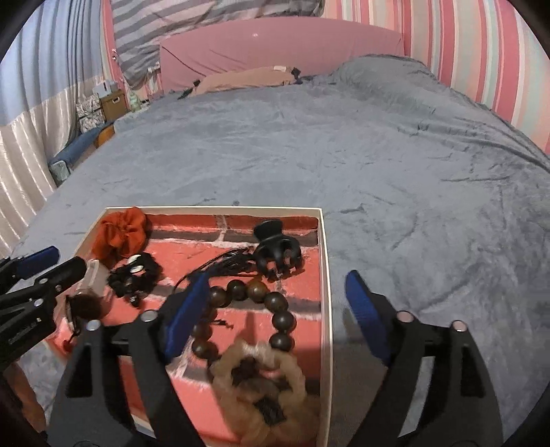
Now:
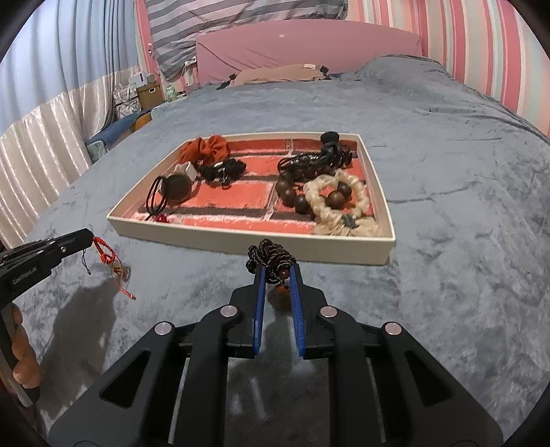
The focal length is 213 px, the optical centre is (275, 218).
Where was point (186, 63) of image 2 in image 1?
[150, 69]
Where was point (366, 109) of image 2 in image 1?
[340, 130]
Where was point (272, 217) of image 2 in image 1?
[185, 374]
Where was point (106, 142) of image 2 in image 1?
[68, 162]
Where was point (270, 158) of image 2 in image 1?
[195, 247]
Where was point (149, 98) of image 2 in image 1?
[112, 108]
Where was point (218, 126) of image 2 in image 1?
[153, 167]
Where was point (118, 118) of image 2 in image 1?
[81, 132]
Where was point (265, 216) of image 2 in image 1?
[178, 371]
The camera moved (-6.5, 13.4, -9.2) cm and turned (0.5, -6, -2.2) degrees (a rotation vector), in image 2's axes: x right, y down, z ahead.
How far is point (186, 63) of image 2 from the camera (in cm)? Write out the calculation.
Match in image 1: (150, 69)
Lens distortion: too large to triangulate
Estimated depth ≈ 143.3 cm
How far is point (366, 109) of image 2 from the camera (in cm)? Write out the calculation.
Match in image 1: (340, 130)
Lens distortion: too large to triangulate
Estimated depth ≈ 56.7 cm
